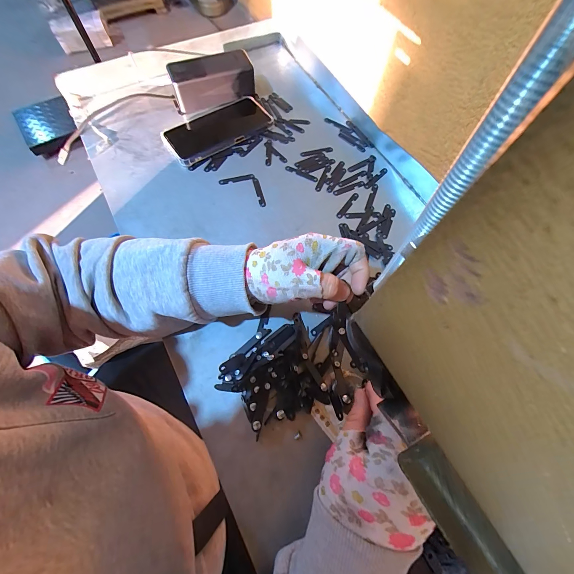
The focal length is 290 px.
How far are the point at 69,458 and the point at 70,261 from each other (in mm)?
171

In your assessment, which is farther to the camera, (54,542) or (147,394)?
(147,394)

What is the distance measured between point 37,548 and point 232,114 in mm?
558

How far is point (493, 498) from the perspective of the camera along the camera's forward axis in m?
0.079

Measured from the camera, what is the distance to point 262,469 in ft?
0.919

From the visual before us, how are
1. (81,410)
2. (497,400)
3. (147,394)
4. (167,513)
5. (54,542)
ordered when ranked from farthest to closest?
(147,394)
(167,513)
(81,410)
(54,542)
(497,400)

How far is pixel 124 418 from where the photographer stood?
10.84 inches

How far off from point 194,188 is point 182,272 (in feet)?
0.647

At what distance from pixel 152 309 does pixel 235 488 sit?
7.40 inches

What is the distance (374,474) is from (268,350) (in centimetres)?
16.1

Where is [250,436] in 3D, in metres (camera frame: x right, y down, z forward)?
(-0.037, 0.150, 0.287)

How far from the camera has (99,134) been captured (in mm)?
442

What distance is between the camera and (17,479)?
180 mm

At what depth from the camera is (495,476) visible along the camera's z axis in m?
0.080

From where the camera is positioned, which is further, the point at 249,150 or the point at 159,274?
the point at 249,150

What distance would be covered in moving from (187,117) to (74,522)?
0.516 meters

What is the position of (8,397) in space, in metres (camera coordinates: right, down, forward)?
(-0.203, 0.080, 0.207)

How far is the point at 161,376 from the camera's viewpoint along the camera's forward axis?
43.9cm

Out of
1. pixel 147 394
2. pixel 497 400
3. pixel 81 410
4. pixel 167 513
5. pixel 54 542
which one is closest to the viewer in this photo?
pixel 497 400

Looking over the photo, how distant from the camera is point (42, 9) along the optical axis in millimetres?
1617

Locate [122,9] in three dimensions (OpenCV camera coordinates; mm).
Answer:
(-967, -1633, 1677)

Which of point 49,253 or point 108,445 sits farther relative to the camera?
point 49,253

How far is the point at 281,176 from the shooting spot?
0.423m
